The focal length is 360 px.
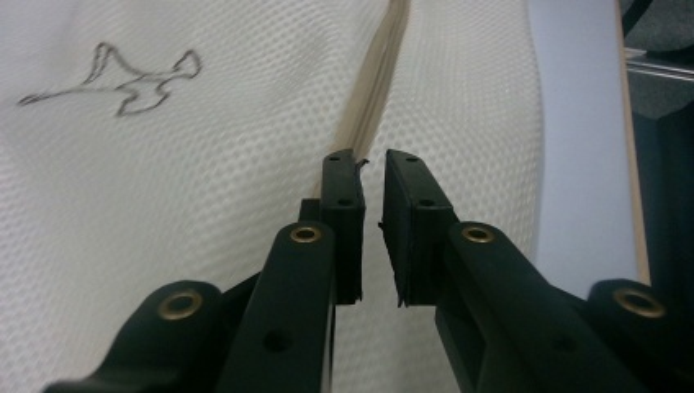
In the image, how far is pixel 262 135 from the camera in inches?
5.45

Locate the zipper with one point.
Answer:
(380, 84)

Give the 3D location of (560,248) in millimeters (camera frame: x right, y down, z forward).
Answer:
(89, 21, 147)

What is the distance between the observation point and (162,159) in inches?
5.74

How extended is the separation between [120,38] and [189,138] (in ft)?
0.301

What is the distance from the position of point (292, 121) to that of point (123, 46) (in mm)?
118

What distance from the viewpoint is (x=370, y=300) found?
11.1 cm

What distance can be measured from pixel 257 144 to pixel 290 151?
13 mm

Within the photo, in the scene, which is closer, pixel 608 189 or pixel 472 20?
pixel 608 189

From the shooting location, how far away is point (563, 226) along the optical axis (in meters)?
0.151

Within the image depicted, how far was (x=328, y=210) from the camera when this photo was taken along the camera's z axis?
80 mm

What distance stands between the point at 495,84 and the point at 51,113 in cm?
22.1

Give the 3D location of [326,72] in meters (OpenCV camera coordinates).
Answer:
(-0.009, -0.054, 0.153)

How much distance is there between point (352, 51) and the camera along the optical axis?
0.165m

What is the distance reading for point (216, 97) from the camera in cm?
16.2

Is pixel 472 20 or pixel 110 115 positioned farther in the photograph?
pixel 472 20

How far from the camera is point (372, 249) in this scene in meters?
0.119

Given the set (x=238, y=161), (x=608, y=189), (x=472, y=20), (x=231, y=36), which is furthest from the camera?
(x=472, y=20)
